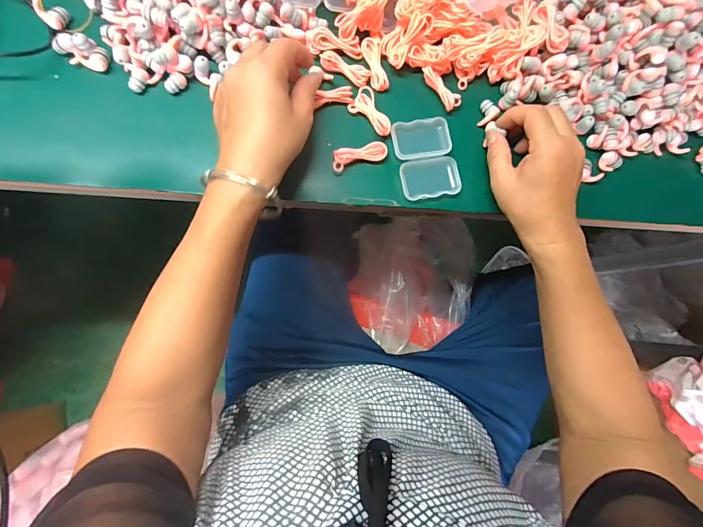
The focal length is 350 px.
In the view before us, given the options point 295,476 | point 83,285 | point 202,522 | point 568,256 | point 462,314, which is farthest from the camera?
point 83,285

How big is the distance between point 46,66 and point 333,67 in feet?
0.824

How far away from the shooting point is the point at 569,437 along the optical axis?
1.059ft

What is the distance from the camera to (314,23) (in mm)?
334

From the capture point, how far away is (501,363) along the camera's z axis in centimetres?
46.1

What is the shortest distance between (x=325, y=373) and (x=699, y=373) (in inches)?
26.22

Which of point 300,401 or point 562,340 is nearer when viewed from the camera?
point 562,340

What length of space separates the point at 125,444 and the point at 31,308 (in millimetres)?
990

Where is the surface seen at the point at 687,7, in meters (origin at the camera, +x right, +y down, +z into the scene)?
(0.306, -0.233, 0.323)

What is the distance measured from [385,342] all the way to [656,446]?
12.63 inches

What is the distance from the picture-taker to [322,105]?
1.091 ft

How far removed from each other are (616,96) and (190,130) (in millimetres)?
414

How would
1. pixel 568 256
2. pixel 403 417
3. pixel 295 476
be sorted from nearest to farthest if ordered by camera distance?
pixel 295 476
pixel 568 256
pixel 403 417

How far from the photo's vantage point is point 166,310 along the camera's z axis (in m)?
0.255

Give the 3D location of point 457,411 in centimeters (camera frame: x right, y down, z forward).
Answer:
(12.2, 17.0, 40.8)

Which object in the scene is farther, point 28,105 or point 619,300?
point 619,300

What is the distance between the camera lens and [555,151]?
0.929ft

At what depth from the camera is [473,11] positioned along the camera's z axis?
1.048 feet

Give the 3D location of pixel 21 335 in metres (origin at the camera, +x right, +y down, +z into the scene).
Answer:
(-0.858, 0.187, 0.924)

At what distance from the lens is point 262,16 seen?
315mm

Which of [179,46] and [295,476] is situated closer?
[295,476]

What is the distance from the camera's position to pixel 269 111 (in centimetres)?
25.6

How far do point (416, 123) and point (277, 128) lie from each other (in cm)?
14.3
